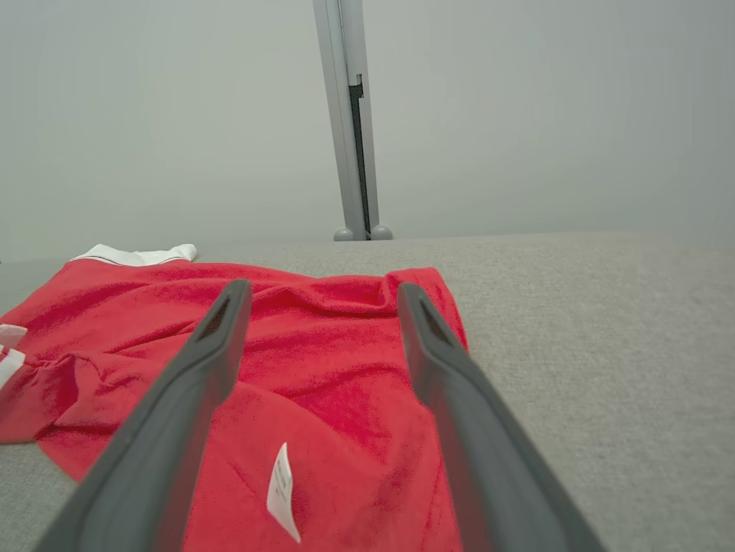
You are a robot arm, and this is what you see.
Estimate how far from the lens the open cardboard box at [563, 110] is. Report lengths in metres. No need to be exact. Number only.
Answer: Not in this picture
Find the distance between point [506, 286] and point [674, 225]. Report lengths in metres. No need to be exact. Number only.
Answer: 0.50
